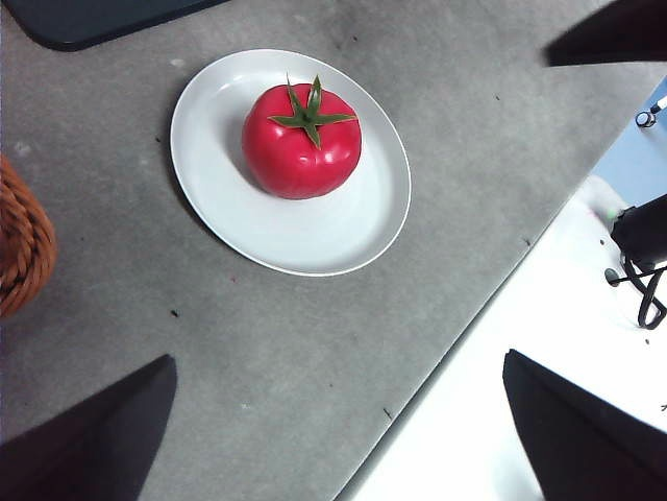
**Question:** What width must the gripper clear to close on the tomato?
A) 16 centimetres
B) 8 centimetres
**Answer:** B) 8 centimetres

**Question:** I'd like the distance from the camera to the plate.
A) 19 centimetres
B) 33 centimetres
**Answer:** B) 33 centimetres

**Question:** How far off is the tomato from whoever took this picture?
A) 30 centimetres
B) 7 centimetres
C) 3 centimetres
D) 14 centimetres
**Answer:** A) 30 centimetres

